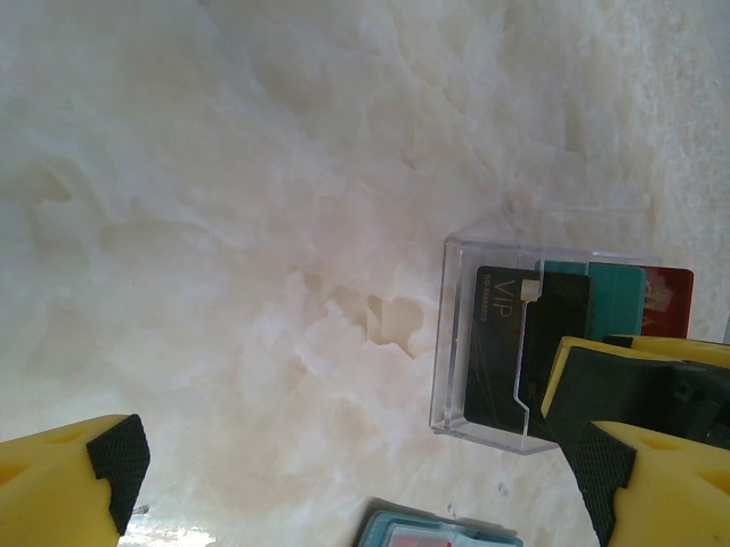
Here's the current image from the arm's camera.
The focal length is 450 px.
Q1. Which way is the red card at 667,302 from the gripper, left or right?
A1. Right

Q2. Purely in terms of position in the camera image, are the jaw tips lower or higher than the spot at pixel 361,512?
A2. Higher

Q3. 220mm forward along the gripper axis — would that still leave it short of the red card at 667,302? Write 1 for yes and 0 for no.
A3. 0

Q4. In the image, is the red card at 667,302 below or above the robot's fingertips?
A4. Above

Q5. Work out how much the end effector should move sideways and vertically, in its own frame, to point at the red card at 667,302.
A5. Right: 166mm, then down: 46mm

